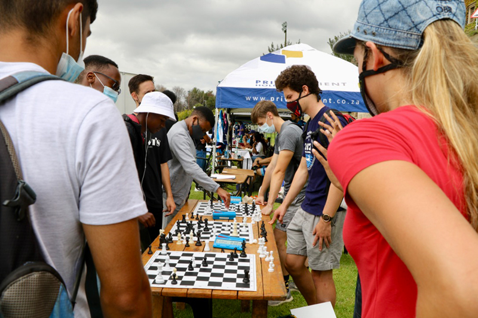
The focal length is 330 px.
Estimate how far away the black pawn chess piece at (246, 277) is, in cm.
225.2
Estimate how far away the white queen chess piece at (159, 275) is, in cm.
221.7
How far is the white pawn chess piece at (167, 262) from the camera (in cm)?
246.5
